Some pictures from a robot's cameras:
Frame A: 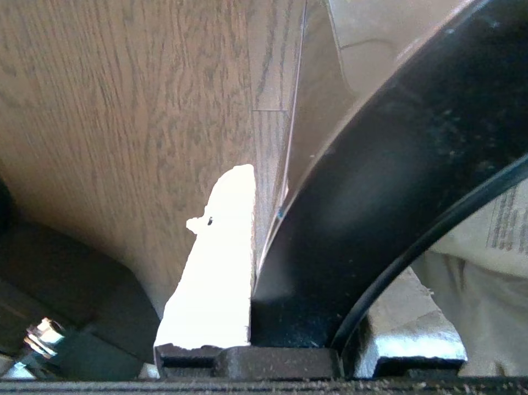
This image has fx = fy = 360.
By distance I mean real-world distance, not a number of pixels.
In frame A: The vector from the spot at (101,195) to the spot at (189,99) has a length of twenty-two centimetres.
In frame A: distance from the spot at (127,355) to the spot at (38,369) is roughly fifteen centimetres
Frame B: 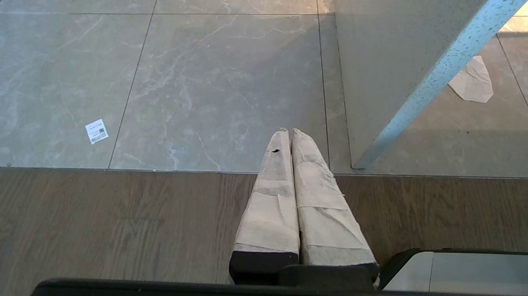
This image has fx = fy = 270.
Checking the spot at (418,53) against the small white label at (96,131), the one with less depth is the spot at (418,53).
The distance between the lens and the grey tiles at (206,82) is eighty-six centimetres.
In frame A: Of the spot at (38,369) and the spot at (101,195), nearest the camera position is the spot at (38,369).
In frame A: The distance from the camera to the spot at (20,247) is forty-nine centimetres.
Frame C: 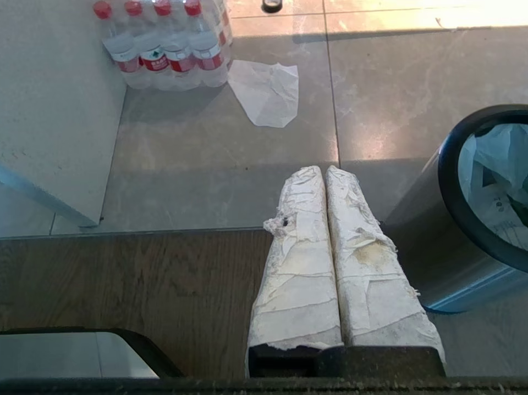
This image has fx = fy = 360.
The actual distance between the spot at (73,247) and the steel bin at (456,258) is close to seventy-one centimetres.
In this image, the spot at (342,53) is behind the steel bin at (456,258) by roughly forty-eight centimetres.
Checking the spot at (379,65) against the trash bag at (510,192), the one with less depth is the trash bag at (510,192).
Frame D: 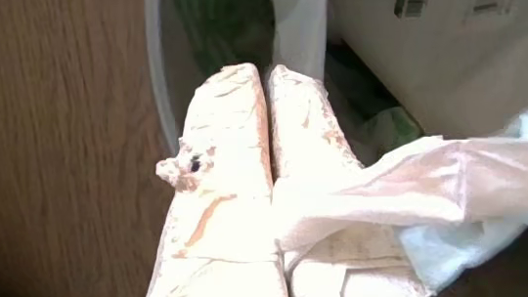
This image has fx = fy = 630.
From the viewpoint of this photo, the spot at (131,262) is fifty-nine centimetres away.
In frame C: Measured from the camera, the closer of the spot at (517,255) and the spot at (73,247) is the spot at (517,255).
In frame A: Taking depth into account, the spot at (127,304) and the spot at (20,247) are seventeen centimetres apart.
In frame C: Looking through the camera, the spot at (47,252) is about seventy-six centimetres away.
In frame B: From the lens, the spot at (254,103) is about eighty-three centimetres away.
